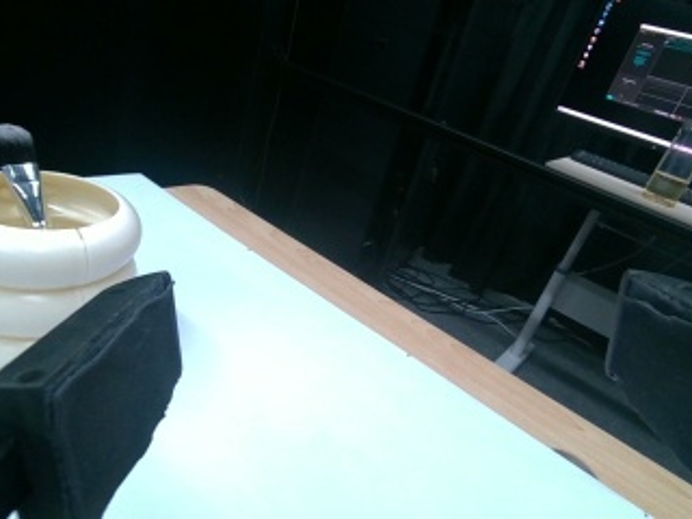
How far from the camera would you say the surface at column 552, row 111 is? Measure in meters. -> 1.80
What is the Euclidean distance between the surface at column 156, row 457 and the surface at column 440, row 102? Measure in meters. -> 1.37
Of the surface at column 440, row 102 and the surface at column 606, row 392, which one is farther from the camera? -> surface at column 606, row 392
